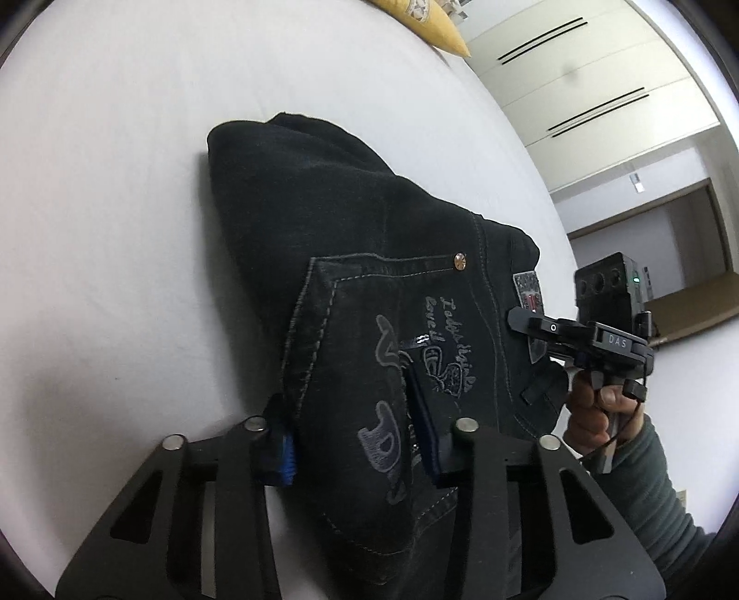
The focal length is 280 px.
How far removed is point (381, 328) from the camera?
98 mm

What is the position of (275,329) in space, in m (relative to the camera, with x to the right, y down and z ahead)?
(-0.030, 0.009, 0.092)

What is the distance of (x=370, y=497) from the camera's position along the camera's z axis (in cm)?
7.7

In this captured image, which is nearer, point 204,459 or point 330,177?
point 204,459

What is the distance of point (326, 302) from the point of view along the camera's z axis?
0.09 metres

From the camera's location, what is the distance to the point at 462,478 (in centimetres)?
6.3

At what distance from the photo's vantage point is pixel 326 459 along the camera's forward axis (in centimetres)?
7.8

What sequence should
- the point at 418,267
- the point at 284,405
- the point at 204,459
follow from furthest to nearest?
the point at 418,267, the point at 284,405, the point at 204,459

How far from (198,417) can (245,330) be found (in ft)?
0.14

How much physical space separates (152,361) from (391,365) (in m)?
0.09

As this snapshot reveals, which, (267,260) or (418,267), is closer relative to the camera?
(267,260)

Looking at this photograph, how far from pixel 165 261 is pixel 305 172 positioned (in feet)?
0.23

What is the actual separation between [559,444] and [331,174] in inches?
5.10

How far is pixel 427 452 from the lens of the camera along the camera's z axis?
0.07 metres

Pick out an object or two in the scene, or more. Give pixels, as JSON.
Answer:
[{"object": "embroidered back pocket", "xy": [407, 351]}, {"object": "white bed", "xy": [115, 185]}, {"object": "yellow pillow", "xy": [429, 23]}]

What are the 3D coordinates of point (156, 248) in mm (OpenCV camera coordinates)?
(-88, -22, 96)

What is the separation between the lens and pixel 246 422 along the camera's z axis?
77mm

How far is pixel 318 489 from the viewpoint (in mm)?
80
